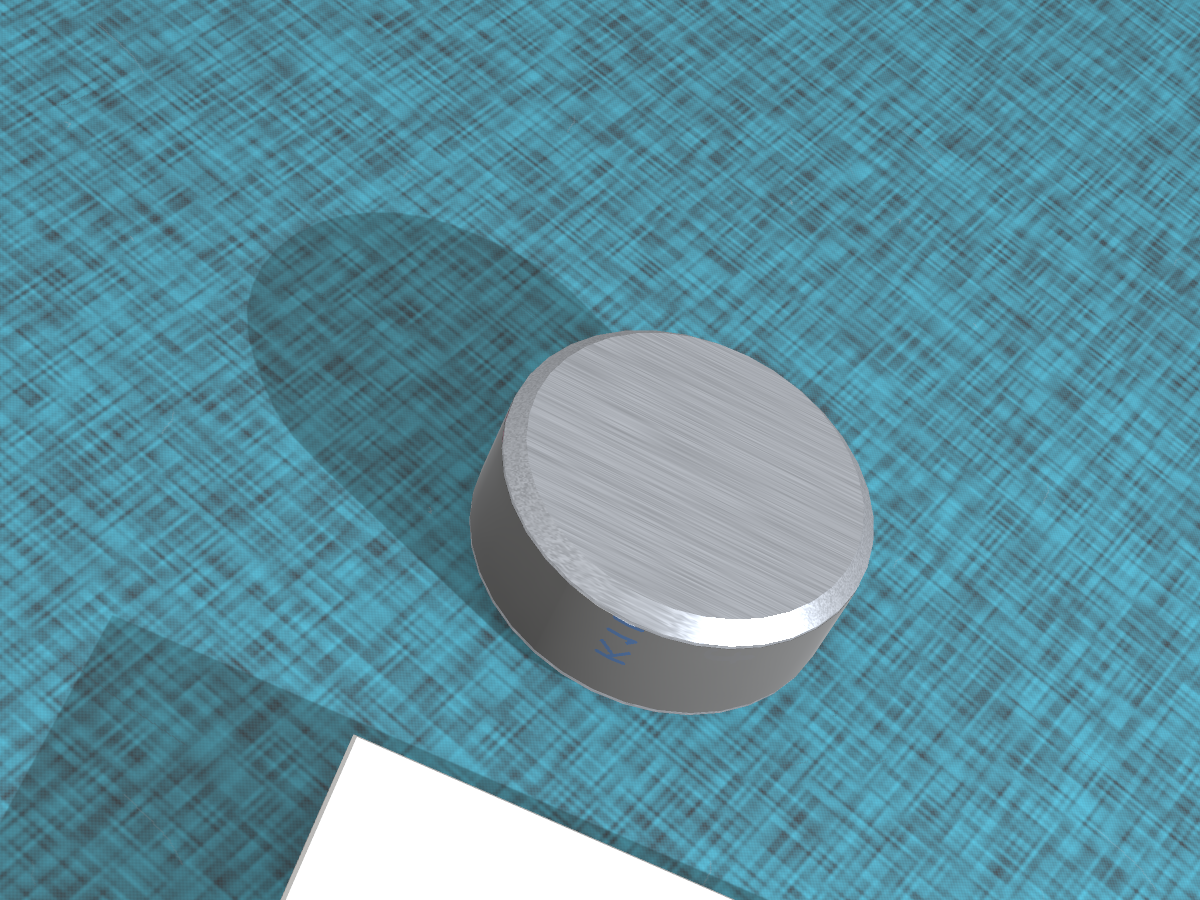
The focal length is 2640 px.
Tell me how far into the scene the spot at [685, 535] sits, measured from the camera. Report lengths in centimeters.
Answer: Somewhere near 55.6 cm.
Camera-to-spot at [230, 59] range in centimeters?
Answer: Depth: 65.2 cm.
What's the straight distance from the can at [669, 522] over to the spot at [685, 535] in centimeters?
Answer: 0.4 cm or so.
